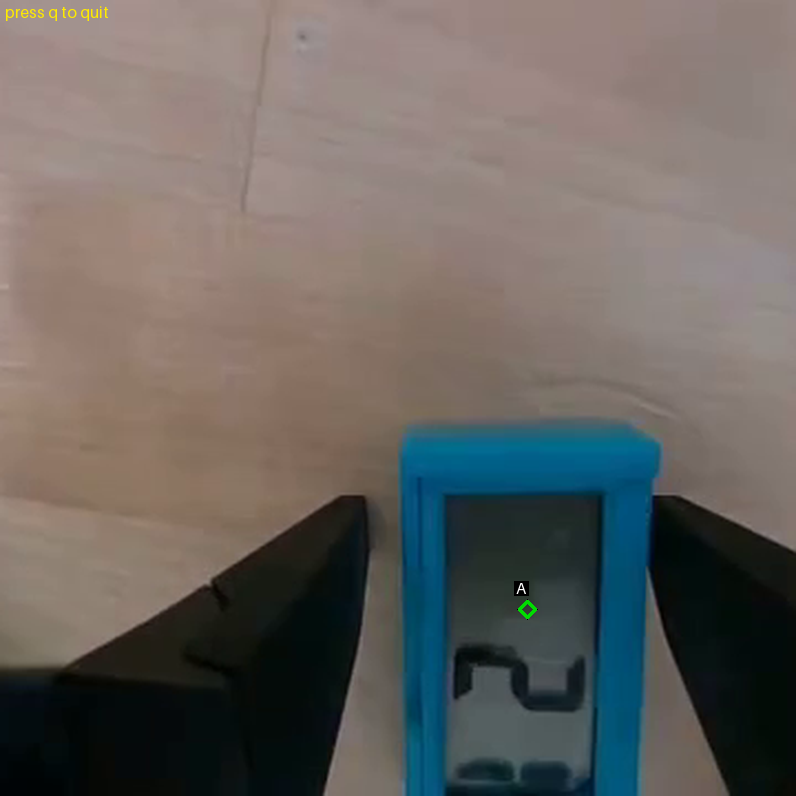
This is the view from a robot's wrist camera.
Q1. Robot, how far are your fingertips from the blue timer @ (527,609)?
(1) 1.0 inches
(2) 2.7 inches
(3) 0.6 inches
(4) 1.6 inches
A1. (3) 0.6 inches

